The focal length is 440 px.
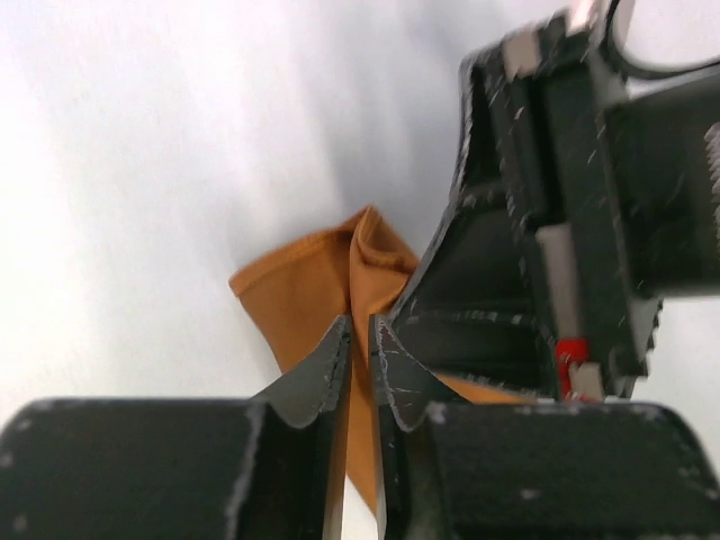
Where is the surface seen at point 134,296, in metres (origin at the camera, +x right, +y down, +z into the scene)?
(-0.116, 0.012, 0.221)

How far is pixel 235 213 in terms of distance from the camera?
0.226 m

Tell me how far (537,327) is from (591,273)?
0.025 metres

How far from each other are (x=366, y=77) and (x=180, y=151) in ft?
0.344

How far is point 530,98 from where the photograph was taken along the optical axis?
0.115 meters

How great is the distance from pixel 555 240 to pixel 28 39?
0.277m

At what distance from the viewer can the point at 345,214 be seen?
0.227 m

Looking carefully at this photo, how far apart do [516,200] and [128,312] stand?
19.3 centimetres

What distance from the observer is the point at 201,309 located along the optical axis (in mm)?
222

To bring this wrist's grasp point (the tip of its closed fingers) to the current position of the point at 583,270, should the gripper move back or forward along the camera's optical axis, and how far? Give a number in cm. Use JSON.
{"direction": "back", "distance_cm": 3.9}

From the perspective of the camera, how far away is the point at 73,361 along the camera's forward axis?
0.716ft

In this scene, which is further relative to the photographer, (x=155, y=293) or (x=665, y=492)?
(x=155, y=293)

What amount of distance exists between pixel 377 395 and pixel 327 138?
174 mm

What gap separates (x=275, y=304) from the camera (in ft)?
0.639

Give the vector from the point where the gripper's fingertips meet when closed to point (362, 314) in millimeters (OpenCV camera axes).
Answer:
(1, -1, 31)

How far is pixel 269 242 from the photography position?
0.225 metres

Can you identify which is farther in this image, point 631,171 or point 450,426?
point 631,171

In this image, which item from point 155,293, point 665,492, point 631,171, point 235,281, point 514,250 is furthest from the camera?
point 155,293

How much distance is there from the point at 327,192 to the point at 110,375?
0.143m

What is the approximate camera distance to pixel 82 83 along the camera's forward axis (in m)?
0.228

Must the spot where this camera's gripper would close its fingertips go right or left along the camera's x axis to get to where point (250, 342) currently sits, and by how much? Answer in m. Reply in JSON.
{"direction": "left", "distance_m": 0.055}

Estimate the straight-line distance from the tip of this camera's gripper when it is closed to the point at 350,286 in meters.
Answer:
0.040

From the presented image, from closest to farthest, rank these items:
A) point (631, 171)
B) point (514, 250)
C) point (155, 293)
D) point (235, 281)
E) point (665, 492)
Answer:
point (665, 492) → point (631, 171) → point (514, 250) → point (235, 281) → point (155, 293)

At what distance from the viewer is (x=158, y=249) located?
0.224 metres

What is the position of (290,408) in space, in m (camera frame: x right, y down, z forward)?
(-0.012, 0.023, 0.074)

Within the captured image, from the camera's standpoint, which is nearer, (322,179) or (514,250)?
(514,250)

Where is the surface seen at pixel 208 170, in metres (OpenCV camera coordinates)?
(-0.080, -0.053, 0.227)
